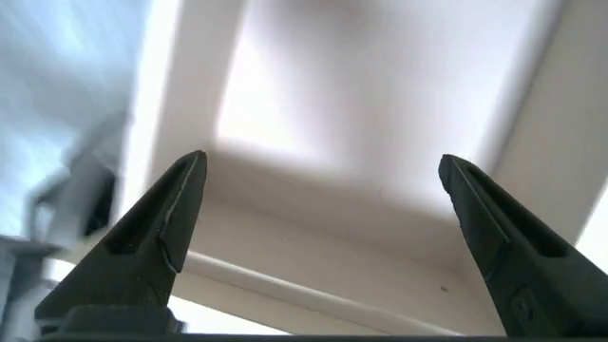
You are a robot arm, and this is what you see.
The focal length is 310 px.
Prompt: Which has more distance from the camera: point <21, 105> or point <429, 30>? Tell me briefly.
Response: Point <21, 105> is the more distant one.

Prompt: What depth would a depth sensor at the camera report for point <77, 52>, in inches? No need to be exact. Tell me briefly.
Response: It's about 28in away.

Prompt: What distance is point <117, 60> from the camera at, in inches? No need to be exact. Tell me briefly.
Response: About 28in from the camera.

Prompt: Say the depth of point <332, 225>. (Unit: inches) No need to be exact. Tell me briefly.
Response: That's 15in.

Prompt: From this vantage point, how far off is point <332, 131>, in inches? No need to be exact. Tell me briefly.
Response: Approximately 14in.

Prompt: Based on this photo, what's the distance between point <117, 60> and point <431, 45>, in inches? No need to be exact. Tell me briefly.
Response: Roughly 27in.

